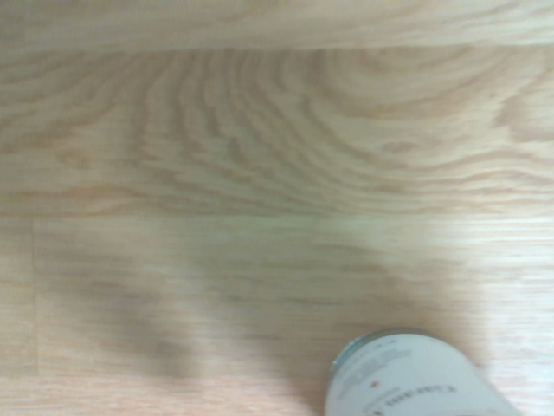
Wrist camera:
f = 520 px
Judge whether the surface at x=185, y=339 lies more than 10 cm away from the camera. Write 1 for yes and 0 for no. Answer: 1
The surface at x=377, y=134 from the surface at x=39, y=133, distance in cm? Digits only. Answer: 10.7
Tell me the distance from the viewpoint to the surface at x=377, y=134. Measure in cm. Digits only. Answer: 16.5
